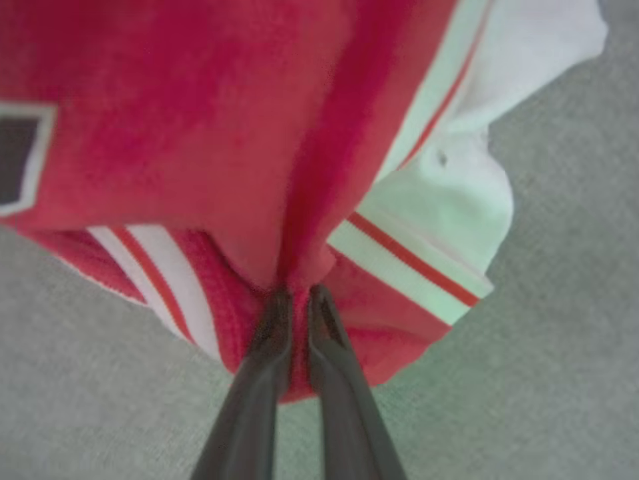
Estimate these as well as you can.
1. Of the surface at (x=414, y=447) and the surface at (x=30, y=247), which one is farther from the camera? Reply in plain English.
Of the surface at (x=30, y=247) and the surface at (x=414, y=447), the one sitting further away is the surface at (x=414, y=447).
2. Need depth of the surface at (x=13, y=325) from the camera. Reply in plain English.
The range from the camera to the surface at (x=13, y=325) is 11.2 cm.
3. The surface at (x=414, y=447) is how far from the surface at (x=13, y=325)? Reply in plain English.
The distance separating the surface at (x=13, y=325) and the surface at (x=414, y=447) is roughly 16.6 cm.
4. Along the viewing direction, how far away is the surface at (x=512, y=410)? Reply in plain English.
In camera coordinates, the surface at (x=512, y=410) has a depth of 14.3 cm.
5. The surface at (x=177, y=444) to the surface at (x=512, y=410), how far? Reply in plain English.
The distance from the surface at (x=177, y=444) to the surface at (x=512, y=410) is 13.9 cm.
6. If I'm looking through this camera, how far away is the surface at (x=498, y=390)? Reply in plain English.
In camera coordinates, the surface at (x=498, y=390) has a depth of 14.0 cm.
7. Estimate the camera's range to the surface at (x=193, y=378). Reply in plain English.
The depth of the surface at (x=193, y=378) is 12.3 cm.
